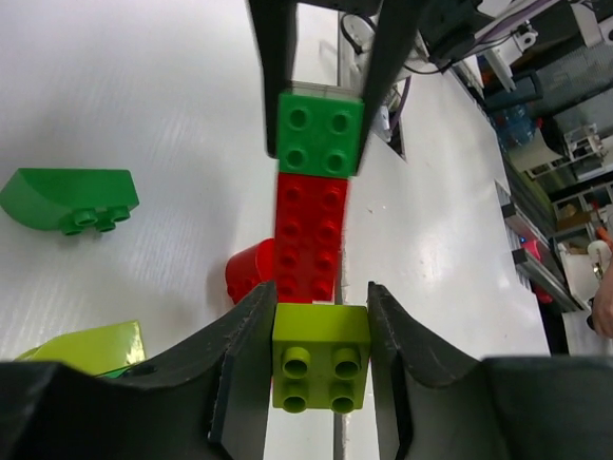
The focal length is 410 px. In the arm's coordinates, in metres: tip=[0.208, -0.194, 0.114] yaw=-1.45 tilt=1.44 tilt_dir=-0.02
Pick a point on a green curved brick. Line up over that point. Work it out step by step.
Green curved brick: at (69, 200)
Where the gripper would land: (166, 356)
Gap right in the picture ≈ -0.071 m
Gap up in the picture ≈ 0.050 m
Picture right, in the arm's axes = (cos(yaw), sin(yaw)) = (cos(-1.45), sin(-1.45)) = (0.121, -0.993)
Picture up, in the arm's axes = (-sin(yaw), cos(yaw)) = (0.993, 0.121)
Move = gap right × picture right + gap up × picture up = -0.071 × (0.121, -0.993) + 0.050 × (0.993, 0.121) = (0.041, 0.077) m
New position = tip + move = (0.208, -0.194) + (0.041, 0.077) = (0.249, -0.117) m
Length of the move = √(0.041² + 0.077²) = 0.087 m
Already lined up (within 0.02 m)? 0.087 ≥ 0.02, so no
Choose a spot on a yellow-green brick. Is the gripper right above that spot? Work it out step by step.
Yellow-green brick: at (320, 339)
Where the gripper would land: (166, 356)
Gap right in the picture ≈ -0.012 m (measured parallel to the ground, though from here the point appears right of the landing spot)
Gap up in the picture ≈ -0.021 m (measured parallel to the ground, though from here the point appears above the landing spot)
Picture right, in the arm's axes = (cos(yaw), sin(yaw)) = (cos(-1.45), sin(-1.45)) = (0.121, -0.993)
Picture up, in the arm's axes = (-sin(yaw), cos(yaw)) = (0.993, 0.121)
Move = gap right × picture right + gap up × picture up = -0.012 × (0.121, -0.993) + (-0.021) × (0.993, 0.121) = (-0.022, 0.009) m
New position = tip + move = (0.208, -0.194) + (-0.022, 0.009) = (0.186, -0.185) m
Length of the move = √((-0.022)² + 0.009²) = 0.024 m
Lined up (within 0.02 m)? 0.024 ≥ 0.02, so no
